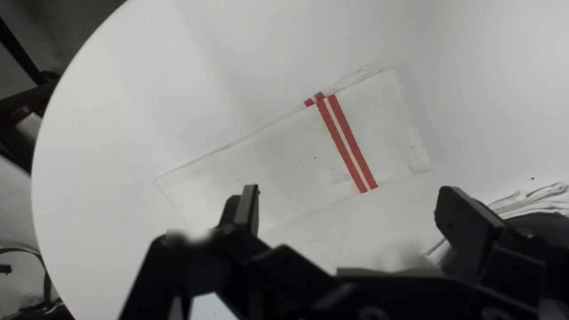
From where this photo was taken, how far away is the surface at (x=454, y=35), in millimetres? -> 368 mm
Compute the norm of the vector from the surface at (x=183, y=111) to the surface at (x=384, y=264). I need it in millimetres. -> 366 mm
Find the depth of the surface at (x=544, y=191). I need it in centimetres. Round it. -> 43 cm
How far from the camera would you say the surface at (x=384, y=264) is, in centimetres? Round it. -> 50 cm
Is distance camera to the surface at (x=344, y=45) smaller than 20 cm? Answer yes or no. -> no
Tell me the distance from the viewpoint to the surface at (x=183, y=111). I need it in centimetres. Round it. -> 42 cm
